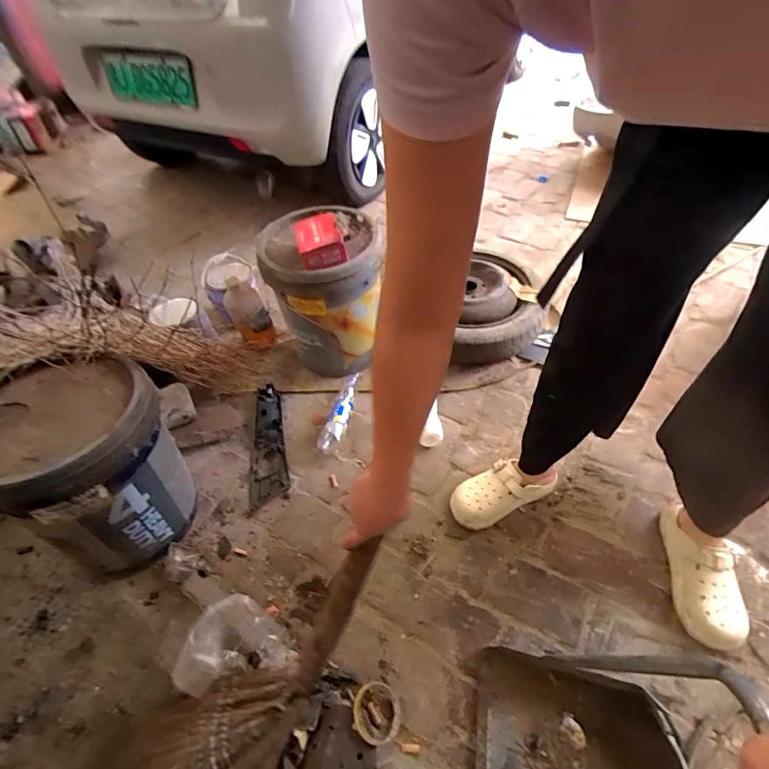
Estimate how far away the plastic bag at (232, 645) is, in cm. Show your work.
Edge pixels: (170, 678), (288, 634)
True size ≈ 21.7 cm
Size in the image = sqrt((288 - 170)^2 + (678 - 634)^2) = 126 px
Focal length ≈ 410 px
Depth = focal length * true size / size in the image = 410 * 21.7 / 126 = 70.6 cm
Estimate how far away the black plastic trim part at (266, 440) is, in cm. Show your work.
Edge pixels: (268, 383), (268, 503)
True size ≈ 30.2 cm
Size in the image = 503 - 383 = 120 px
Depth = focal length * true size / size in the image = 410 * 30.2 / 120 = 103.2 cm
